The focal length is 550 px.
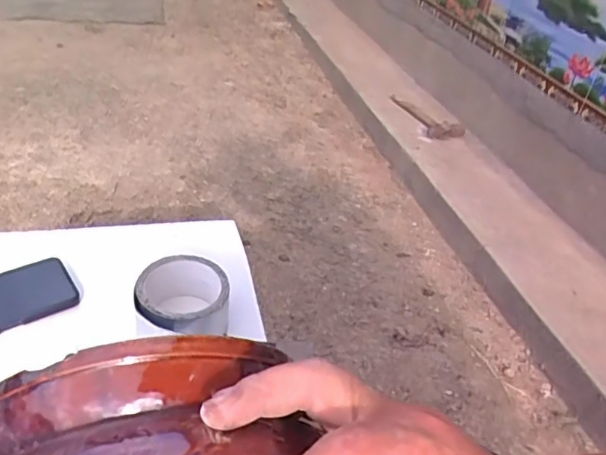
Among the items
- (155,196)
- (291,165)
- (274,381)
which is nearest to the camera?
(274,381)

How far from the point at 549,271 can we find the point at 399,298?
316 millimetres

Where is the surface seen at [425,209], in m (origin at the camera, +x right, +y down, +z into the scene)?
(0.315, -0.045, 1.425)

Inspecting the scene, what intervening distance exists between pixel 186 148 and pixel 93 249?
100.7cm

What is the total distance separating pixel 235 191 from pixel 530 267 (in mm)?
724

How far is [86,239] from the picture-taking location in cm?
64.2

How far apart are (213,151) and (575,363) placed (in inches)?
41.57

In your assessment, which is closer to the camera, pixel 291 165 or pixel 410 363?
pixel 410 363

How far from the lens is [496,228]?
126.9 centimetres

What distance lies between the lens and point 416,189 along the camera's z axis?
4.886 ft

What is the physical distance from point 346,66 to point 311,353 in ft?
4.470

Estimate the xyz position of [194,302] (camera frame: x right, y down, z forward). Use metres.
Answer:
(-0.117, 0.081, 0.589)

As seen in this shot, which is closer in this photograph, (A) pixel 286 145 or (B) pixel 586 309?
(B) pixel 586 309

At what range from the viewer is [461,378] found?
1012mm

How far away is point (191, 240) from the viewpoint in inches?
26.33

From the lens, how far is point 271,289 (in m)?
1.137

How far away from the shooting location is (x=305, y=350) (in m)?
1.017

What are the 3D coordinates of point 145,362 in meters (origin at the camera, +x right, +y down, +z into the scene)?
(-0.072, 0.061, 0.248)

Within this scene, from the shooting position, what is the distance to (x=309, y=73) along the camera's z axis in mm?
2124

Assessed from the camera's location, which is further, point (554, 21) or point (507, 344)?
point (554, 21)

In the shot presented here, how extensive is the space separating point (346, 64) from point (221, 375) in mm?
1964

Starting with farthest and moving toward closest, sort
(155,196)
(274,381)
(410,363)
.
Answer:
(155,196) > (410,363) > (274,381)

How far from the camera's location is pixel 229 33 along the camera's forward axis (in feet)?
8.328
